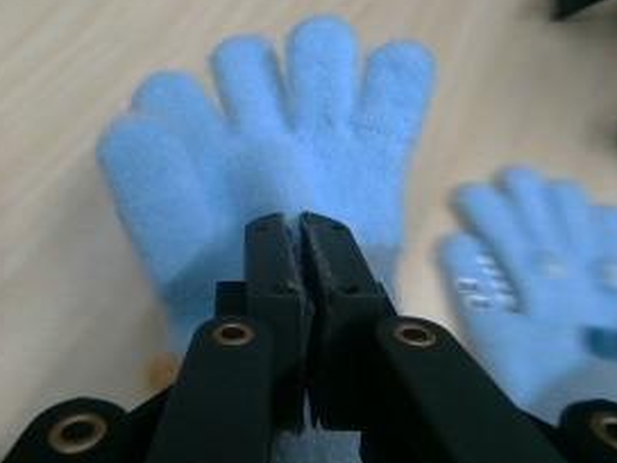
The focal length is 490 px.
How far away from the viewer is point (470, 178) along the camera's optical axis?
8.33 inches

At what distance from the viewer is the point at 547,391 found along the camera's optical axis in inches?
6.44

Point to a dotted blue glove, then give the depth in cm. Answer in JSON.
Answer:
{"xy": [561, 282], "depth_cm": 18.8}

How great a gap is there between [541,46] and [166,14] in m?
0.19

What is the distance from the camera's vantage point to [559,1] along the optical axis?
26.6 centimetres

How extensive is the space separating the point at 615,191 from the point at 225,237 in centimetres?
19.1

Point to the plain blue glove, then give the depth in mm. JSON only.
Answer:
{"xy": [280, 144], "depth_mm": 137}

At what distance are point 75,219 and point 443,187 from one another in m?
0.14

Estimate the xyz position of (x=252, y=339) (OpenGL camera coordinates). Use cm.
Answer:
(-0.8, -1.5, -7.0)

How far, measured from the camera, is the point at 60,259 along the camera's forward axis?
149 millimetres

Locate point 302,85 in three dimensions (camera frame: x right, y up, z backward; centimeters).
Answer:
(-0.2, 4.4, -14.9)

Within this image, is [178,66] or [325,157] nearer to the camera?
[325,157]

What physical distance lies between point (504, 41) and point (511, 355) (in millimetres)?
167

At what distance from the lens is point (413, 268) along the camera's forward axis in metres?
0.18

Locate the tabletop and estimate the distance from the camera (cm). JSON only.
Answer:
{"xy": [30, 21], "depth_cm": 18.8}

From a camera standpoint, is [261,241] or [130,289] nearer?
[261,241]

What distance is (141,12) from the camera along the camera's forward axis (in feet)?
0.67

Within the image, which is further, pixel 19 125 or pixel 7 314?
pixel 19 125

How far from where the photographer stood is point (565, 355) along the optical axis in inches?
6.78

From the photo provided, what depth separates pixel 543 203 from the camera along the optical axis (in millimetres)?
208
